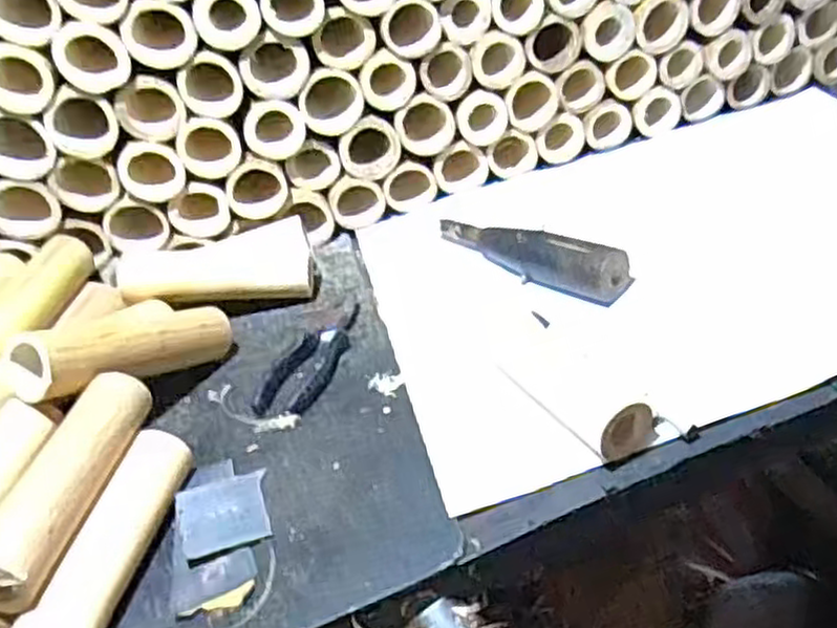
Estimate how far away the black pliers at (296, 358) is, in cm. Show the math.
Edges: (344, 314), (264, 416)
Actual size parallel to the image plane ≈ 11.9 cm
Size in pixels = √((344 − 264)² + (416 − 314)²) = 130 px
Focal length ≈ 770 px
Distance from the camera = focal length × actual size ÷ size in pixels = 770 × 11.9 ÷ 130 = 70.5 cm
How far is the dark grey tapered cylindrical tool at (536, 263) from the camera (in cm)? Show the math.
Edges: (440, 233), (633, 281)
Actual size parallel to the image plane ≈ 19.6 cm
Size in pixels = √((633 − 440)² + (281 − 233)²) = 199 px
Distance from the camera = focal length × actual size ÷ size in pixels = 770 × 19.6 ÷ 199 = 75.8 cm
